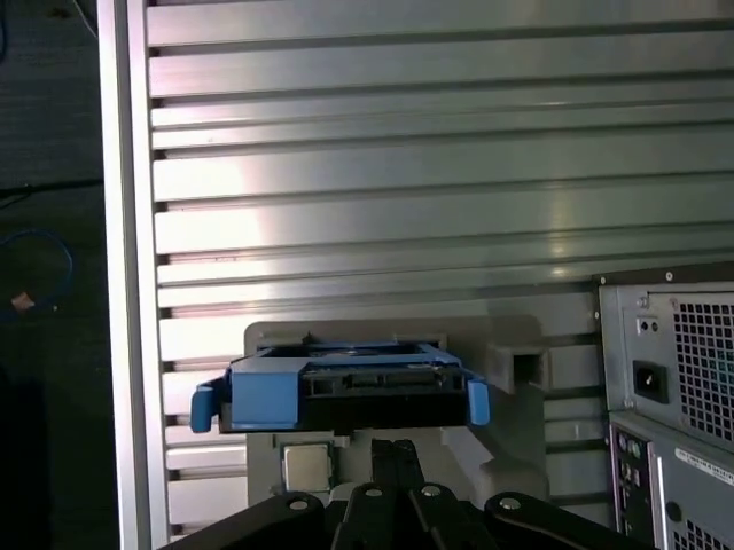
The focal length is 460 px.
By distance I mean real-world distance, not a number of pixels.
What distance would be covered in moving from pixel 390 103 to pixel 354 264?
0.12 metres

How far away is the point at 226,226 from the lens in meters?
0.34

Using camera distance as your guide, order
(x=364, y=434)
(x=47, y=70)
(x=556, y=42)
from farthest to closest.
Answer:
(x=47, y=70), (x=556, y=42), (x=364, y=434)

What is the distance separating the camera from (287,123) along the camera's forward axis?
341mm

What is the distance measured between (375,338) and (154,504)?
20.4cm

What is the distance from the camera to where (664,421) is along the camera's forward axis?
0.29 metres

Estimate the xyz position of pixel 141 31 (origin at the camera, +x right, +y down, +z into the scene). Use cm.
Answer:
(-17.1, -18.9, 34.1)

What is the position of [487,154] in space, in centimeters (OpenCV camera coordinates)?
(9.2, -9.6, 34.3)

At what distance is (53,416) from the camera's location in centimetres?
112.3

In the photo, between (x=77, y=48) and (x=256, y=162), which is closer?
(x=256, y=162)

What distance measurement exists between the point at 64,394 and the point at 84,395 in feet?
0.16

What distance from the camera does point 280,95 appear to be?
0.34 m

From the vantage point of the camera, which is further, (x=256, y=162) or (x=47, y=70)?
(x=47, y=70)

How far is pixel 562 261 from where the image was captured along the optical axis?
0.34 meters

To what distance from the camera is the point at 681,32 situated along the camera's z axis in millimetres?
349

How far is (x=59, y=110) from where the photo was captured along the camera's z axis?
117.4 centimetres

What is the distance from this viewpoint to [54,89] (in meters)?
1.18

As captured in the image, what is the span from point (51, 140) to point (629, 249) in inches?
53.46

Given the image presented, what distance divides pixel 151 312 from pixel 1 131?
4.022 feet

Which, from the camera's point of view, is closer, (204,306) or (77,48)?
(204,306)

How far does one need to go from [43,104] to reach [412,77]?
4.108 ft

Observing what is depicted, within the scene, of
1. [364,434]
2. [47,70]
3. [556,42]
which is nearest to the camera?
[364,434]

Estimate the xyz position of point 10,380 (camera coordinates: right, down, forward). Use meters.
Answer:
(-0.895, 0.254, 1.127)
